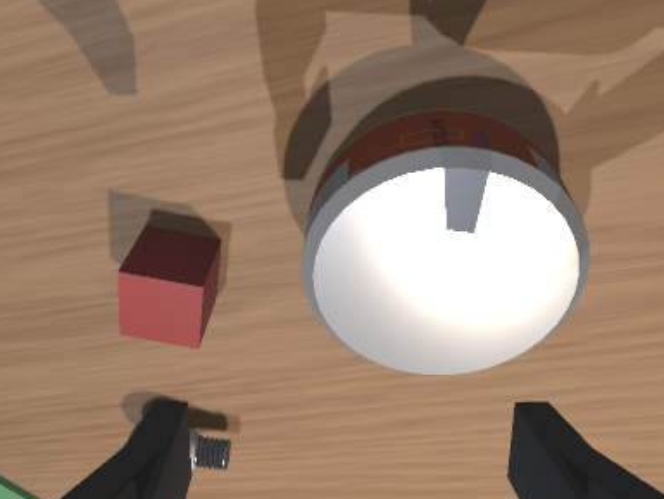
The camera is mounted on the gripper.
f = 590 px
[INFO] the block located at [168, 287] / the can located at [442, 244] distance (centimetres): 9
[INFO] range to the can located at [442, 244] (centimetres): 17
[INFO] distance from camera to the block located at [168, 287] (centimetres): 19
